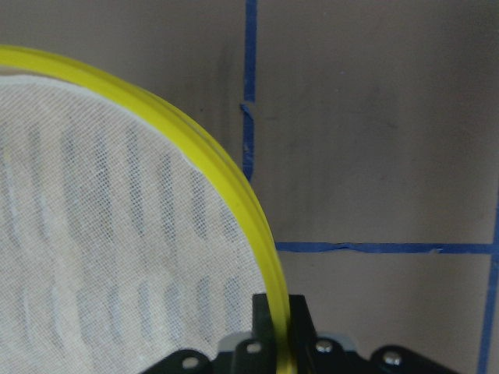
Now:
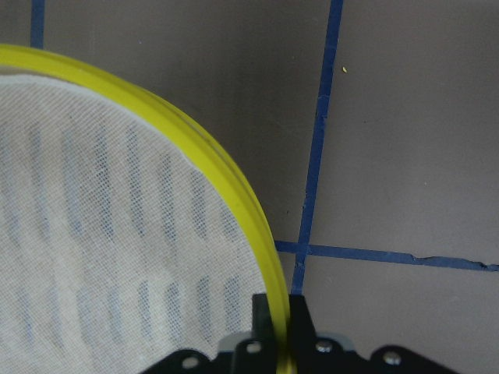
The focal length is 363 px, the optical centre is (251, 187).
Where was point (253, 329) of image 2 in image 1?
on the gripper
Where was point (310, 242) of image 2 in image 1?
out of view
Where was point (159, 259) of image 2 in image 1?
moved
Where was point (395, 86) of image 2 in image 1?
out of view
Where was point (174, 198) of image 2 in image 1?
moved
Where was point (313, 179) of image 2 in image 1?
out of view
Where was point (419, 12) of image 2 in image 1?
out of view
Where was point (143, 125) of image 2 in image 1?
moved
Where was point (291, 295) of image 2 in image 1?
on the gripper
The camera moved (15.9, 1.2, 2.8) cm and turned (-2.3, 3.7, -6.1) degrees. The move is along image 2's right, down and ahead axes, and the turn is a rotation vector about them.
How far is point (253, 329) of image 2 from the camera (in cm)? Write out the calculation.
In image 1: it moves with the camera, so can't triangulate
Depth: about 12.8 cm
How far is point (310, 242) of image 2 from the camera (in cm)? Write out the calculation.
In image 1: out of view, so can't triangulate
Depth: about 32.7 cm
